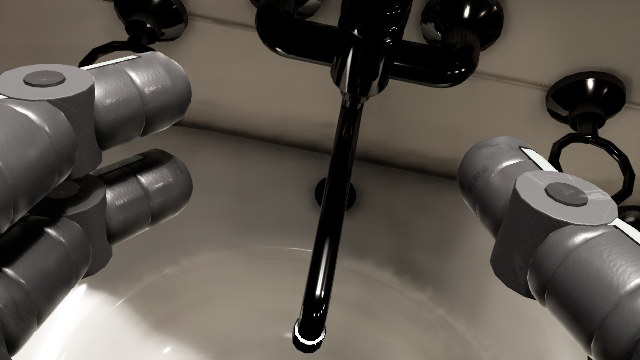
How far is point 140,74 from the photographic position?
0.359 ft

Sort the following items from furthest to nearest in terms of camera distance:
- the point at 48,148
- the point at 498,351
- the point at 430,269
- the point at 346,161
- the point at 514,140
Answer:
the point at 430,269
the point at 498,351
the point at 346,161
the point at 514,140
the point at 48,148

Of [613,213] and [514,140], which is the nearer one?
[613,213]

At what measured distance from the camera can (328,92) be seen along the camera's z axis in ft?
1.917

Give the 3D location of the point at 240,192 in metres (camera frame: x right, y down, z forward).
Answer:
(-0.087, 0.014, 0.631)

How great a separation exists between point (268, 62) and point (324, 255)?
0.233m

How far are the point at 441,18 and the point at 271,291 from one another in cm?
35.4

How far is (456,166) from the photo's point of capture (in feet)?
2.147

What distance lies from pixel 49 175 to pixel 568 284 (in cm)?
8.5

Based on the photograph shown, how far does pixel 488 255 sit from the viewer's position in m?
0.622

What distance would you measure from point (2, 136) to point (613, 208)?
0.101 m

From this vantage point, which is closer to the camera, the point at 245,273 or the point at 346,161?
the point at 346,161

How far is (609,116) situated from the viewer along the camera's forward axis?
52.2 centimetres

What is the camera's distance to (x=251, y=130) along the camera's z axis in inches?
26.12

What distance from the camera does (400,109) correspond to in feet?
1.928

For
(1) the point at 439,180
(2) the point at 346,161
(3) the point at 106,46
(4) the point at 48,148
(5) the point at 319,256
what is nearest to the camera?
(4) the point at 48,148

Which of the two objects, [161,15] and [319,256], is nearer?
[319,256]

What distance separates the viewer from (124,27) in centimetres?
55.5

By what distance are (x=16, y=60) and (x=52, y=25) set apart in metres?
0.091

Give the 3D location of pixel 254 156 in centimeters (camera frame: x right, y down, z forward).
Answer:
(-7.5, -2.7, 65.5)

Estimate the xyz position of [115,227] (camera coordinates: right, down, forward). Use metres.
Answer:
(-0.041, 0.010, 0.115)

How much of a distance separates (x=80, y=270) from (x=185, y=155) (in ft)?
1.815

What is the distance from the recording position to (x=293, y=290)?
2.143ft
